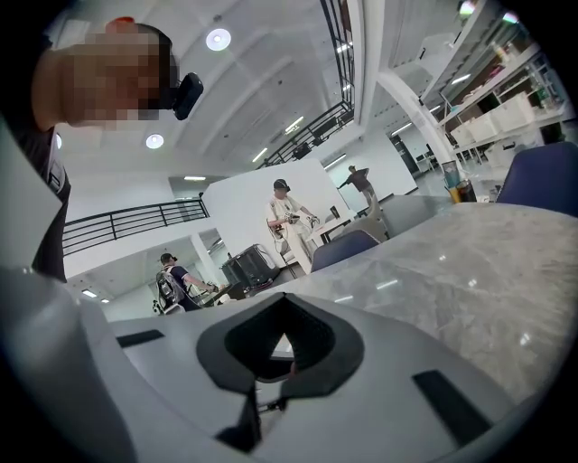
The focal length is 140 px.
Estimate depth: the spot at (x=310, y=135). Use a full sentence.
Answer:
Along the camera's viewing axis, the spot at (x=310, y=135) is 15.4 feet out.
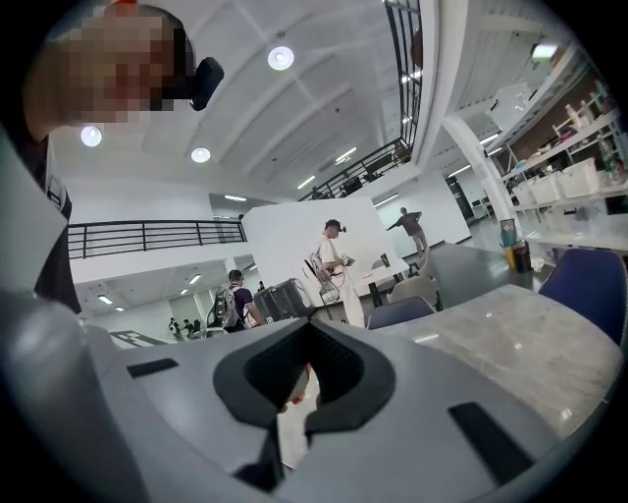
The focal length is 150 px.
Estimate depth: the spot at (x=321, y=177). Use a full sentence.
Answer:
Along the camera's viewing axis, the spot at (x=321, y=177) is 26.1 feet out.
